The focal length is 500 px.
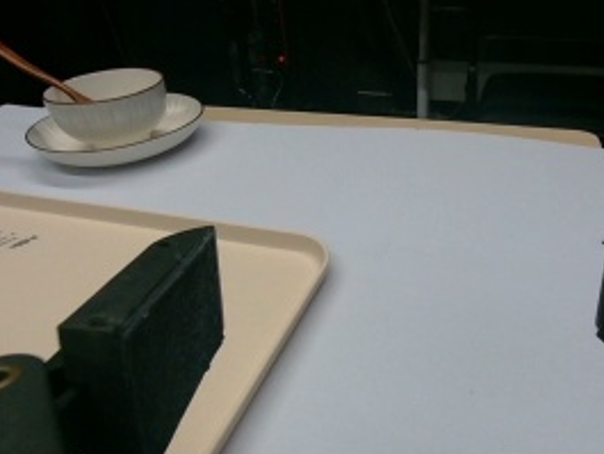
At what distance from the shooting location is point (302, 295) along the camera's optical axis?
30.7 cm

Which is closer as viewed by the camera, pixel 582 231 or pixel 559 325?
pixel 559 325

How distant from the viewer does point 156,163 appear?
0.534 meters

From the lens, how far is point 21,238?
16.72 inches

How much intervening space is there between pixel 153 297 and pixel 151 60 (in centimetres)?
182.3

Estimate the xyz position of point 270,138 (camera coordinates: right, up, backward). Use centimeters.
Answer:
(-3.4, 9.9, -56.1)

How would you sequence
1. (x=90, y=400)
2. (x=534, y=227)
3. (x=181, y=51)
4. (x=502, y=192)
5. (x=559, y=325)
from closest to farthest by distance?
1. (x=90, y=400)
2. (x=559, y=325)
3. (x=534, y=227)
4. (x=502, y=192)
5. (x=181, y=51)

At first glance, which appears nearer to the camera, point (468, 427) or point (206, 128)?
point (468, 427)

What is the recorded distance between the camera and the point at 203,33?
1.716 m

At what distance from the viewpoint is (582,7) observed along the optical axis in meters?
0.935

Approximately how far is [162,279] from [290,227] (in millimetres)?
322

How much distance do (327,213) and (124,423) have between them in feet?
1.141

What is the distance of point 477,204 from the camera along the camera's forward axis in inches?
15.71

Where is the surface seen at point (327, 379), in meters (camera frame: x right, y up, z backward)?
(0.014, -0.082, -0.268)

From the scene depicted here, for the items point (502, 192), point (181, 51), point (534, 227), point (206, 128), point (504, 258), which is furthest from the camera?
point (181, 51)

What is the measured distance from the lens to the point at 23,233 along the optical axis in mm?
431

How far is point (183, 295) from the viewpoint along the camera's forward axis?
0.274 ft

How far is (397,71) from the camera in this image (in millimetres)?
2038

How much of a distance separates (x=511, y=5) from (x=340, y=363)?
999 millimetres

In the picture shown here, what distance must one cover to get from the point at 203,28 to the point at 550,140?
1440 millimetres

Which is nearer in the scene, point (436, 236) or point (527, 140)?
point (436, 236)

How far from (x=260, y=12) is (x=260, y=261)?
78.02 inches

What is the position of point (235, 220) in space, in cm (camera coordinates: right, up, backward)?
(-5.3, 0.6, -42.0)
